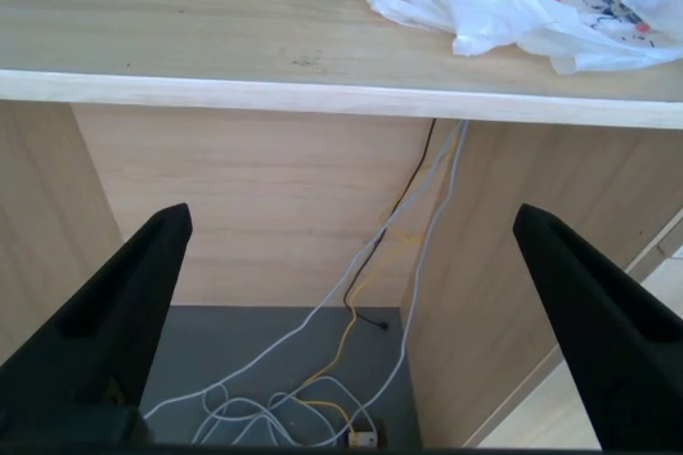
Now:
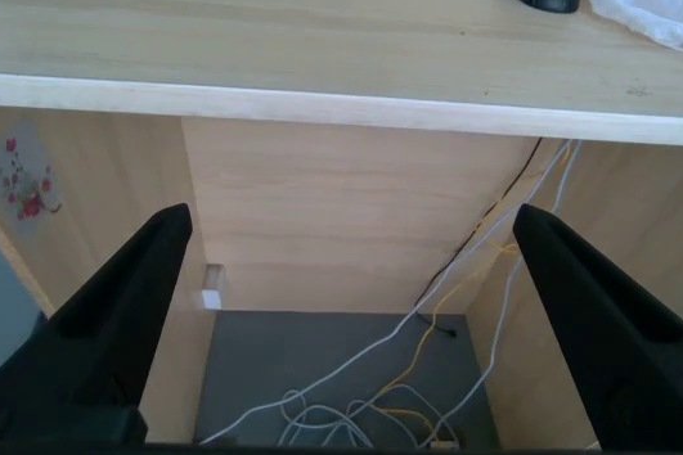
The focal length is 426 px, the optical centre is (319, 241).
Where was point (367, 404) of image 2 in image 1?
[289, 396]
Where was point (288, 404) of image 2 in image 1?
[208, 396]
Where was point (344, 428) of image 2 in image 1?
[263, 420]
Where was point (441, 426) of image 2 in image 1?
[358, 416]
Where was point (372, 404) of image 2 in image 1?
[294, 396]
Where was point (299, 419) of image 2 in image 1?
[218, 412]
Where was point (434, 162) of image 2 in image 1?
[330, 153]
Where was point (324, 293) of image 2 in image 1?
[252, 286]
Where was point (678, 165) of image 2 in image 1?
[528, 148]
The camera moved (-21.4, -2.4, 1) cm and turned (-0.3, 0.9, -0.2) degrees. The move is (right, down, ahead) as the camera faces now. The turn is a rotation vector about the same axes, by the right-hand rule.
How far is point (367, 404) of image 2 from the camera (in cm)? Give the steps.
In image 1: (289, 396)
Lens distortion: small
With the camera's turn undone = (289, 396) rotated by (0.3, -0.9, 0.2) degrees = (282, 394)
Shift in x = 282 - 367 = -85 px
Pixels from centre = 282 - 319 = -37 px
Depth = (focal length · move right - pixels from centre · move ahead) / shift = (426 · (-21.4) - (-37) · 1) / (-85) = (-9116.4 - (-37)) / (-85) = -9079.4 / (-85) = 106.8 cm
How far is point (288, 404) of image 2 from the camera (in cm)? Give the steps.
In image 1: (208, 396)
Lens distortion: small
With the camera's turn undone = (208, 396) rotated by (0.3, -0.9, 0.2) degrees = (201, 394)
Shift in x = 201 - 288 = -87 px
Pixels from centre = 201 - 319 = -118 px
Depth = (focal length · move right - pixels from centre · move ahead) / shift = (426 · (-21.4) - (-118) · 1) / (-87) = (-9116.4 - (-118)) / (-87) = -8998.4 / (-87) = 103.4 cm
